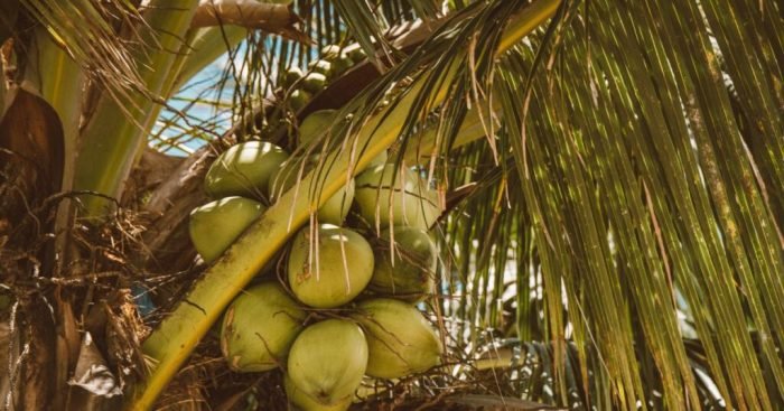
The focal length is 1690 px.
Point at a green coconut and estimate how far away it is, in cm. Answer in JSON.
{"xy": [260, 328], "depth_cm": 374.1}
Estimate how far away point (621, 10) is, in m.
3.633
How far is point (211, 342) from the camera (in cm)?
393.0
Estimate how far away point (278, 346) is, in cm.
376.0
